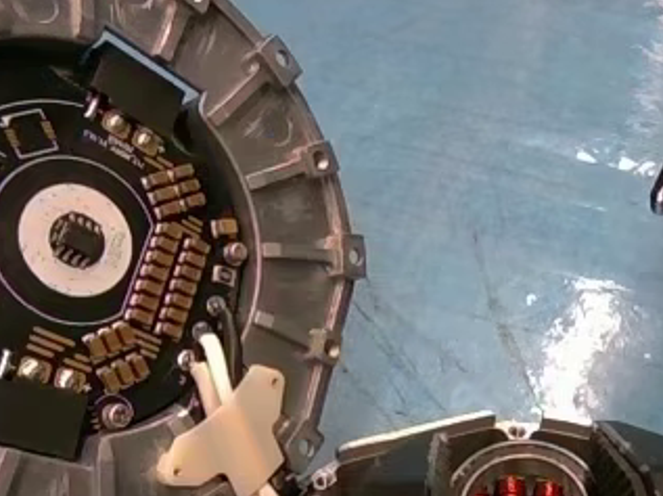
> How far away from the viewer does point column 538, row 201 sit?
Approximately 24 centimetres.
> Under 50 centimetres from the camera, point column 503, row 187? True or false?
True.
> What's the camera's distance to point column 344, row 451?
Somewhere near 13 centimetres.
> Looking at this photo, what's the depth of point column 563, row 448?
Looks like 13 centimetres.
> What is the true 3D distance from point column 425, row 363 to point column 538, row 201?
Roughly 8 centimetres.
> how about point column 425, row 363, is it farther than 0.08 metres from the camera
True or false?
True.
